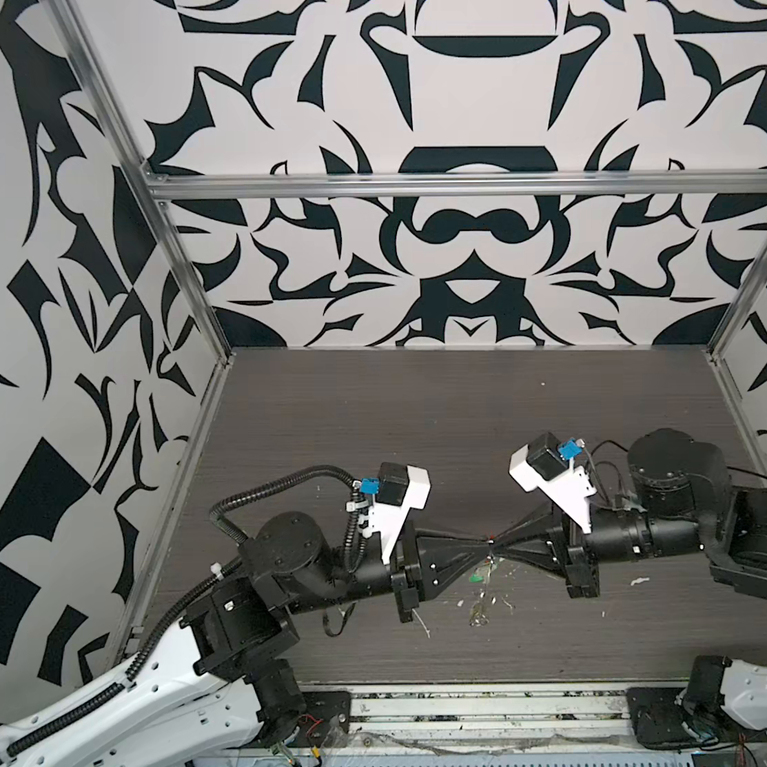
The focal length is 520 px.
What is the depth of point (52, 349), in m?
0.742
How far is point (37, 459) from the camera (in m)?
0.706
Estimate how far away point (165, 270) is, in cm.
106.6
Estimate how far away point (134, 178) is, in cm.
93.0
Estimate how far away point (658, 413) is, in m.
1.128
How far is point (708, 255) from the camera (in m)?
1.093
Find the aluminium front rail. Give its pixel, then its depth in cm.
(499, 717), 76.8 cm
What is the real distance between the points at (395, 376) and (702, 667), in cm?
84.9
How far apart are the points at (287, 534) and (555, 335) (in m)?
0.943
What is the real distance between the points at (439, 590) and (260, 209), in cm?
82.1
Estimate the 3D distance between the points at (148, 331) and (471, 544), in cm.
81.0
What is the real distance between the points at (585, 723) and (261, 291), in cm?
100.2
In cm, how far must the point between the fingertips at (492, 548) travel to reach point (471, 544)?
2.4
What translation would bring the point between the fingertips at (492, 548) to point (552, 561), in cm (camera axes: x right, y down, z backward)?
5.6, 0.5, 2.8
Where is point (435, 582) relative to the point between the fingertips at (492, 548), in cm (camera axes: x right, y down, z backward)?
-5.8, 3.0, 1.5
